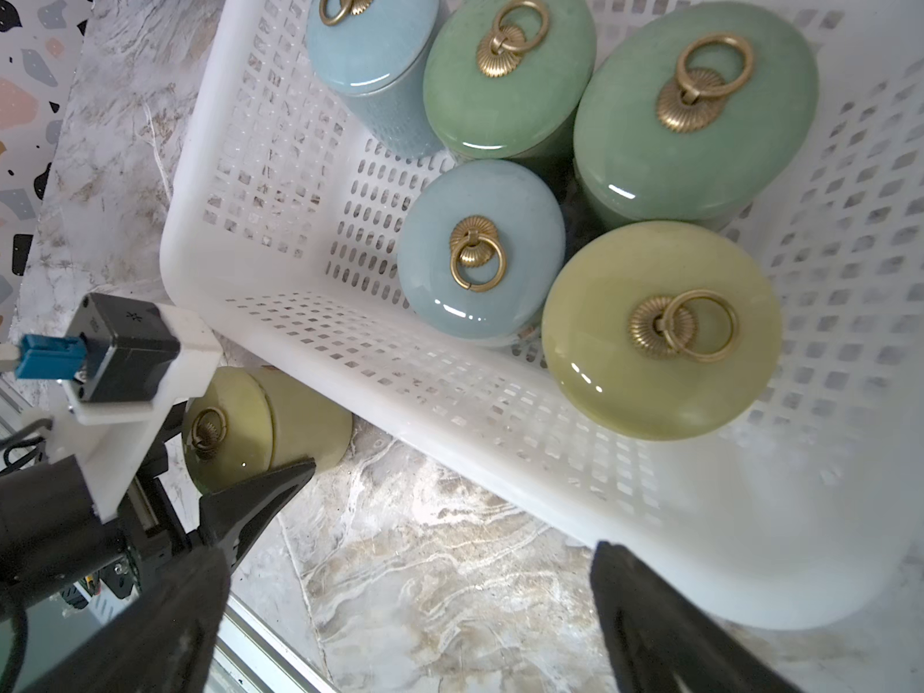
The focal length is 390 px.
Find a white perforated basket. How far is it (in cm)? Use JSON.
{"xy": [772, 513], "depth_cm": 14.3}
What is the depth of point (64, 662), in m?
0.062
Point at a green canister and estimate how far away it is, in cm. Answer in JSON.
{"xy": [510, 61], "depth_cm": 16.9}
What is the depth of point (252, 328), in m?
0.207
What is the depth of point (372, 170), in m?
0.305
